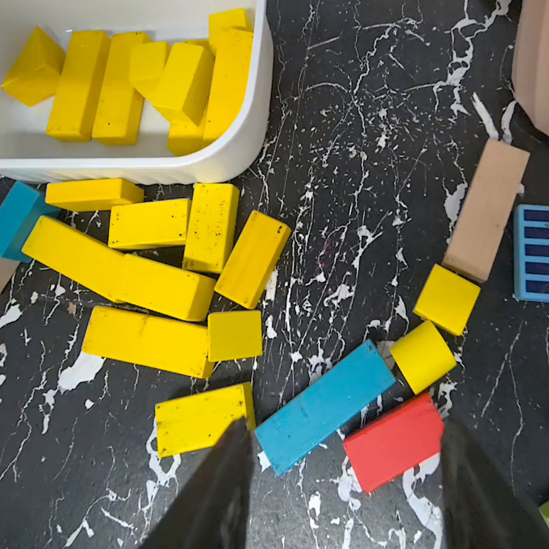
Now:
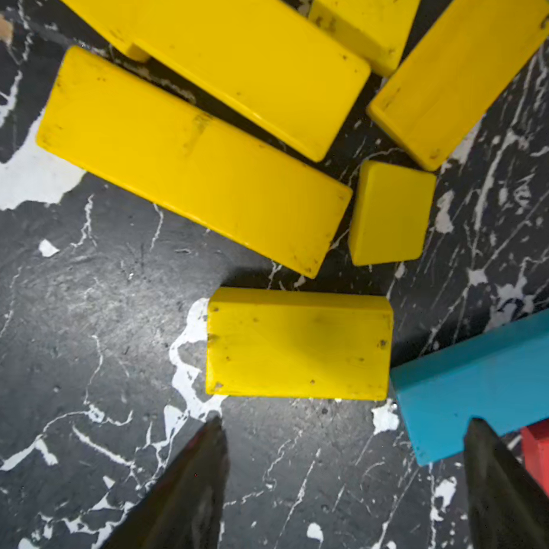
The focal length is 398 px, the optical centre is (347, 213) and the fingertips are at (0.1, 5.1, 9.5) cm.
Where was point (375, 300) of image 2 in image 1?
[240, 383]
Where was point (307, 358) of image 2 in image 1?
[204, 422]
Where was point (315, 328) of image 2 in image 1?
[206, 403]
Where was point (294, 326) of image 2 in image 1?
[196, 406]
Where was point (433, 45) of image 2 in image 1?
[235, 256]
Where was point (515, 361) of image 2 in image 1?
[312, 394]
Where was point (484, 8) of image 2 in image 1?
[252, 235]
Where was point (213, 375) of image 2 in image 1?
[160, 444]
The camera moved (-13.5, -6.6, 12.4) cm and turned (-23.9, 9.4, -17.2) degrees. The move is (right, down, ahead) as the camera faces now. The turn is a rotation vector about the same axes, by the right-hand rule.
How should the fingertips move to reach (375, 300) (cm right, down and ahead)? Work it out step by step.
In image 1: (240, 383)
Lens distortion: small
Corrected for the turn = (240, 383) rotated by (23.9, -9.4, 17.2) degrees = (155, 167)
Shift in x = 155 - 375 = -220 px
Pixels from centre = 155 - 347 = -192 px
Depth = (focal length * move right - pixels from centre * move ahead) / shift = (398 * (-13.5) - (-192) * 12.4) / (-220) = (-5373 - (-2380.8)) / (-220) = -2992.2 / (-220) = 13.6 cm
Right of the camera: about 1.0 cm
Down from the camera: about 2.8 cm
Offset = (right, down, depth) - fingertips = (1.0, 2.8, 13.6) - (0.1, 5.1, 9.5) = (0.9, -2.3, 4.1) cm
Would the fingertips close on that exact spot? no
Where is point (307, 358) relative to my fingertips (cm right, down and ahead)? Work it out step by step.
In image 1: (204, 422)
Lens distortion: small
Corrected for the turn = (204, 422) rotated by (23.9, -9.4, 17.2) degrees = (112, 192)
Shift in x = 112 - 307 = -195 px
Pixels from centre = 112 - 347 = -235 px
Depth = (focal length * move right - pixels from centre * move ahead) / shift = (398 * (-13.5) - (-235) * 12.4) / (-195) = (-5373 - (-2914)) / (-195) = -2459 / (-195) = 12.6 cm
Right of the camera: about -1.3 cm
Down from the camera: about 4.3 cm
Offset = (right, down, depth) - fingertips = (-1.3, 4.3, 12.6) - (0.1, 5.1, 9.5) = (-1.4, -0.8, 3.1) cm
Would the fingertips close on that exact spot? no
